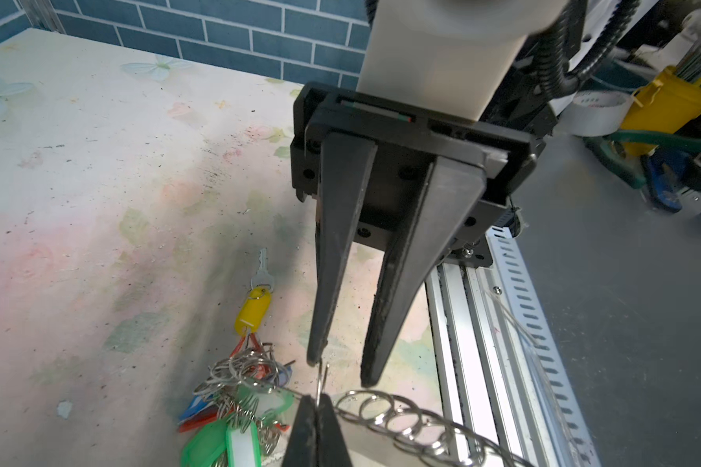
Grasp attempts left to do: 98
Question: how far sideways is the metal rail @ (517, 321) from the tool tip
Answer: 22.8 cm to the right

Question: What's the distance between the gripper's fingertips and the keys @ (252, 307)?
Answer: around 17.4 cm

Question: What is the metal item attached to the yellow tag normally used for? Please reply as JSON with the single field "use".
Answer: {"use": "opening and closing locks"}

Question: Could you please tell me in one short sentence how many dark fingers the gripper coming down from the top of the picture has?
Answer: It has two dark fingers.

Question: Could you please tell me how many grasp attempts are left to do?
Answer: 98 grasp attempts

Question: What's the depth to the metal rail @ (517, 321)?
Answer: around 29.0 cm

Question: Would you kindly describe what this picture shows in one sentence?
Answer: A robotic gripper hangs over a pale floral tabletop, near a pile of metal rings and colourful tags, with metal rails to the right and a blue tiled wall behind.

